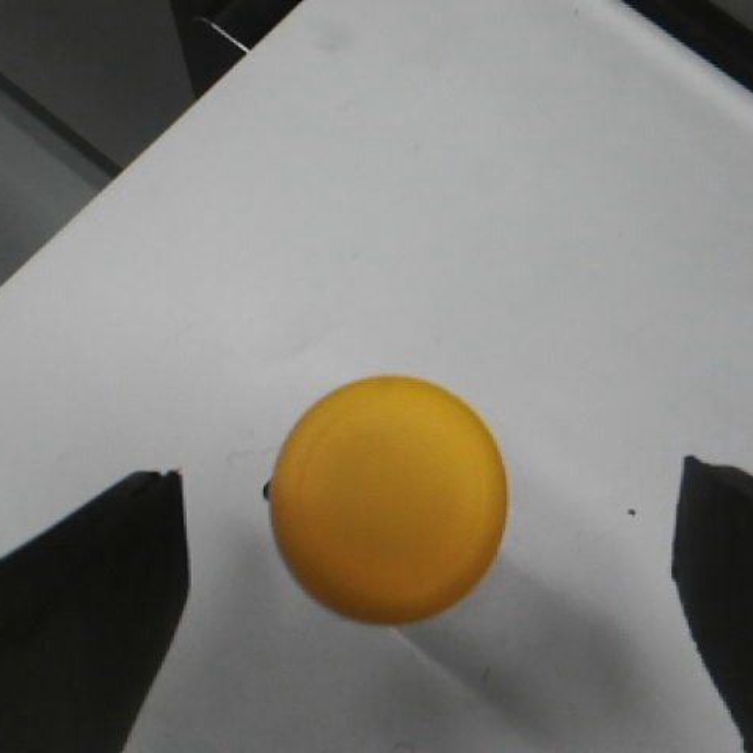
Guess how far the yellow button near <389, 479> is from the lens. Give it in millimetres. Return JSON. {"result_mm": 125}
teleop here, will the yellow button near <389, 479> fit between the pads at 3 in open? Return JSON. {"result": true}
